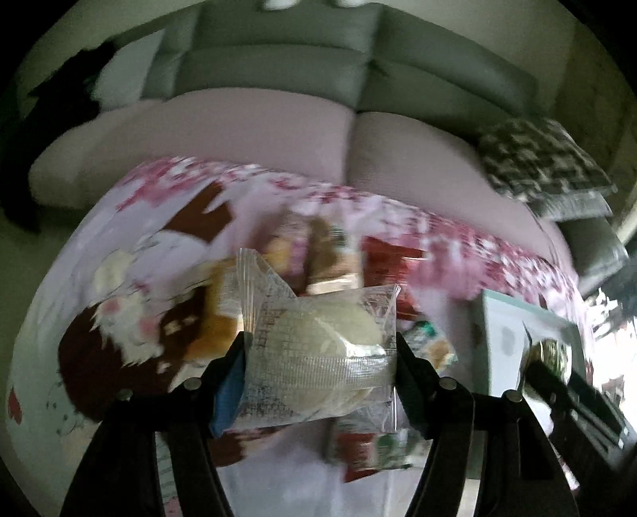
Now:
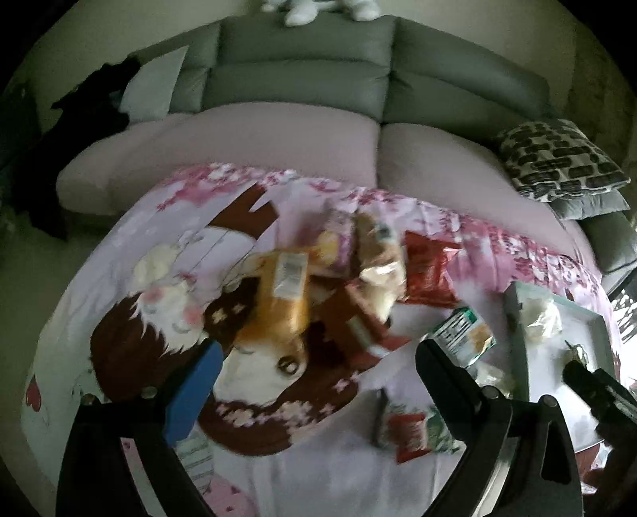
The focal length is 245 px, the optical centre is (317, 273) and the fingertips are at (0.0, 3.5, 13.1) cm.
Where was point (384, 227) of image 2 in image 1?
[339, 234]
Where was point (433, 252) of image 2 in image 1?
[394, 260]
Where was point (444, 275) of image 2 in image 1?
[403, 285]
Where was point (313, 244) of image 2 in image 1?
[264, 252]
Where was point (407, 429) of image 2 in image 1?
[355, 449]
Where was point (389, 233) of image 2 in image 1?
[345, 240]
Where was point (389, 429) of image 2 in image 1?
[338, 447]
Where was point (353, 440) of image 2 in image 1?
[304, 454]
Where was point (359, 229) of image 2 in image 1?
[315, 234]
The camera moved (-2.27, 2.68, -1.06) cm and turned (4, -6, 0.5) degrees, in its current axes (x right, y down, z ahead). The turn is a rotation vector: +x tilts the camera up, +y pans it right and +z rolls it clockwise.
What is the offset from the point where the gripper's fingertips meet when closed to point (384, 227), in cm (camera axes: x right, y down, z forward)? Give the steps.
In image 1: (339, 234)
Lens distortion: small
With the camera's turn undone = (339, 234) rotated by (-4, 6, -0.5) degrees = (365, 251)
Parallax in y = 251 - 227 = 24 px
Pixels from centre = 251 - 273 = -22 px
Depth = (focal length * move down - pixels from centre * move ahead) / parallax = (245 * 2.68 - (-22) * (-1.06)) / 24 = (656.6 - 23.32) / 24 = 633.28 / 24 = 26.4 cm
Right of the camera ≈ 7.5 cm
Down from the camera ≈ -5.2 cm
From the fingertips = (right, down, depth) - fingertips = (7.5, -5.2, 26.4) - (0.0, 3.5, 13.1) = (7.5, -8.7, 13.3) cm
If I closed now, would that point be between the fingertips? no
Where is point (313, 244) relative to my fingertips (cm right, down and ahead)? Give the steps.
In image 1: (264, 252)
Lens distortion: small
With the camera's turn undone = (264, 252) rotated by (-4, 6, -0.5) degrees = (290, 270)
Parallax in y = 270 - 244 = 26 px
Pixels from centre = 270 - 273 = -3 px
Depth = (focal length * move down - pixels from centre * move ahead) / parallax = (245 * 2.68 - (-3) * (-1.06)) / 26 = (656.6 - 3.18) / 26 = 653.42 / 26 = 25.1 cm
Right of the camera = (x - centre x) * depth / focal length = (313 - 317) * 25.1 / 245 = -0.4 cm
Down from the camera = (y - centre y) * depth / focal length = (244 - 273) * 25.1 / 245 = -3.0 cm
From the fingertips = (right, down, depth) - fingertips = (-0.4, -3.0, 25.1) - (0.0, 3.5, 13.1) = (-0.4, -6.5, 12.0) cm
If I closed now, would that point be between the fingertips? no
